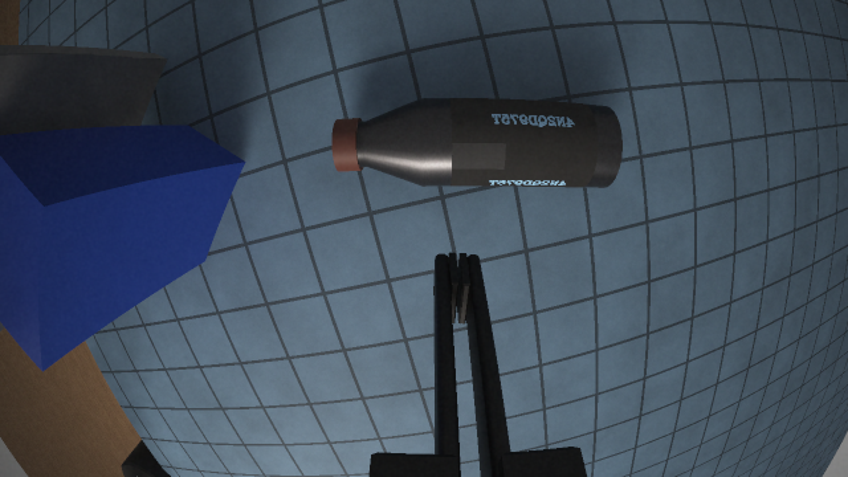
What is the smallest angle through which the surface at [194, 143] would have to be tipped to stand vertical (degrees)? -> about 0 degrees
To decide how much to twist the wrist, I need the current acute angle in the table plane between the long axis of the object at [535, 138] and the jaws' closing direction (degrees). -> about 2 degrees
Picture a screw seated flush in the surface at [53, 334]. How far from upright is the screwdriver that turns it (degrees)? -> about 90 degrees
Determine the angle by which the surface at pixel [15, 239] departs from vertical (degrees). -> about 90 degrees
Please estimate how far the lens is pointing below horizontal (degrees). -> about 75 degrees
